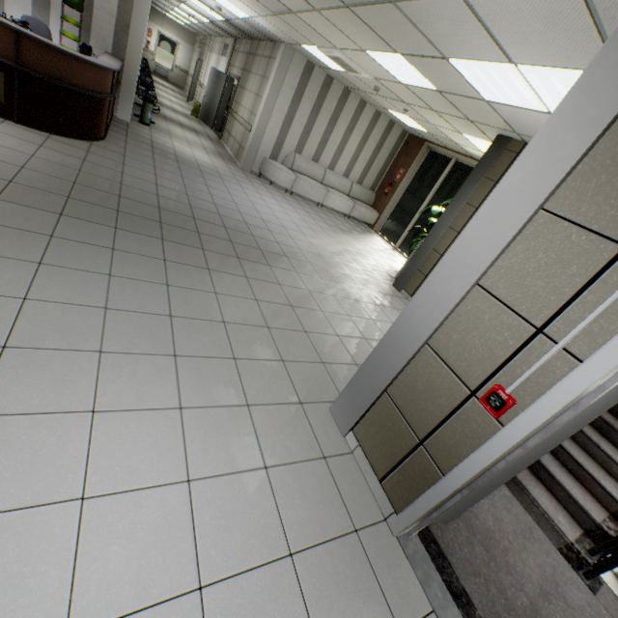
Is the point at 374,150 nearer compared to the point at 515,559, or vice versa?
the point at 515,559

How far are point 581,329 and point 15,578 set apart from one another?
2.63 m

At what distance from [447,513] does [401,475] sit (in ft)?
1.71

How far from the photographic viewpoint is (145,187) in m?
4.90

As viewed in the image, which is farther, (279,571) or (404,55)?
(404,55)

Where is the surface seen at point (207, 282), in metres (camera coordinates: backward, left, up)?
(-3.54, 1.17, 0.30)

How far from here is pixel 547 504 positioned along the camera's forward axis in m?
2.86

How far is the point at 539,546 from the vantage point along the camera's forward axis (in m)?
2.64

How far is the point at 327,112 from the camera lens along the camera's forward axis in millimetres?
9328

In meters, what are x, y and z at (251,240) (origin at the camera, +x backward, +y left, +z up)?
(-5.17, 0.96, 1.14)

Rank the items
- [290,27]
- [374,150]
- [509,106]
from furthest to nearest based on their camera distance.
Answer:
[374,150] → [290,27] → [509,106]

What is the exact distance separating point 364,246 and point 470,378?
7209 millimetres

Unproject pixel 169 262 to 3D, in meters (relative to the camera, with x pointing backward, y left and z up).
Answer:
(-3.52, 1.59, 0.53)

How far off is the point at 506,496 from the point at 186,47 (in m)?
27.8

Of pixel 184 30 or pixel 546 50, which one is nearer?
pixel 546 50

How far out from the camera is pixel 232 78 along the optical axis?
476 inches

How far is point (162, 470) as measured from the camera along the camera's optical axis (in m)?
1.77

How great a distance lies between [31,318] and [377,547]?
2799mm

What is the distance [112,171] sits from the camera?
482 cm

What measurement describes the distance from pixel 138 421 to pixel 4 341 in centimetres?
99

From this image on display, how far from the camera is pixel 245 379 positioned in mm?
2619

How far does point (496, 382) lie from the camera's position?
1726mm

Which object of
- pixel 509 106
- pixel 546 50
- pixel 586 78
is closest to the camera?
pixel 586 78
